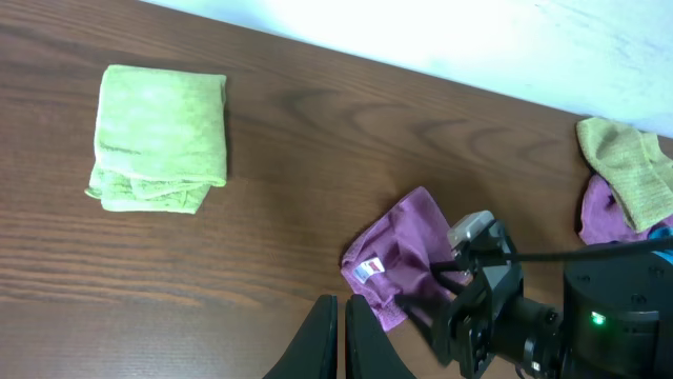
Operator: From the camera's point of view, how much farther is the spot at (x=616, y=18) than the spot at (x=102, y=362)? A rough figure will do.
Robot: Roughly 14 centimeters
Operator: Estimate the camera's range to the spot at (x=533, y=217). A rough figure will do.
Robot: Roughly 54 centimeters
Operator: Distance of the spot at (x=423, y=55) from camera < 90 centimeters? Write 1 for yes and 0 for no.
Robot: 1
